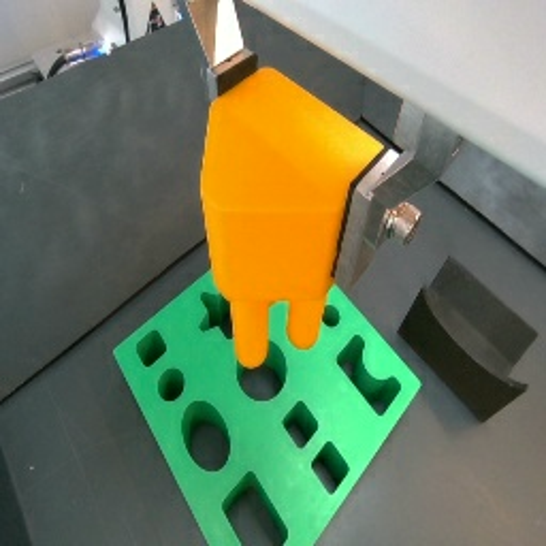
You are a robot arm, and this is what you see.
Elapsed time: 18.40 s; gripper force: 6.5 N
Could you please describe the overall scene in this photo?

A gripper with metal jaws holds an orange piece that has two rounded prongs pointing downward. Below it, a green board with holes of different shapes lies on a dark grey surface, and a dark block with a curved side sits to the right. Dark grey panels stand around the work area.

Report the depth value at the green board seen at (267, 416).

0.33 m

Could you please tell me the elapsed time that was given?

18.40 s

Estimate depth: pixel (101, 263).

0.40 m

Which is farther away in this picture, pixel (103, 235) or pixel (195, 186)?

pixel (195, 186)

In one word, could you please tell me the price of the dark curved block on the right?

Unknown

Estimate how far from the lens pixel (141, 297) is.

0.44 m

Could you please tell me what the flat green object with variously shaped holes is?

A shape-sorting board

